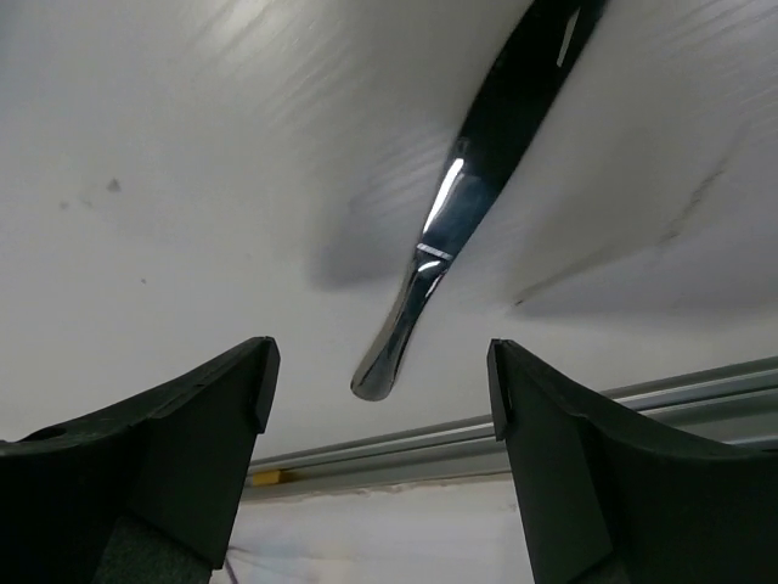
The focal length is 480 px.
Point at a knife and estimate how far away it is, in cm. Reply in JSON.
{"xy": [541, 51], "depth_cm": 9.6}
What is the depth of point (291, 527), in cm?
40.2
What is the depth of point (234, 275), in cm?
17.1
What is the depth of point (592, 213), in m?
0.124
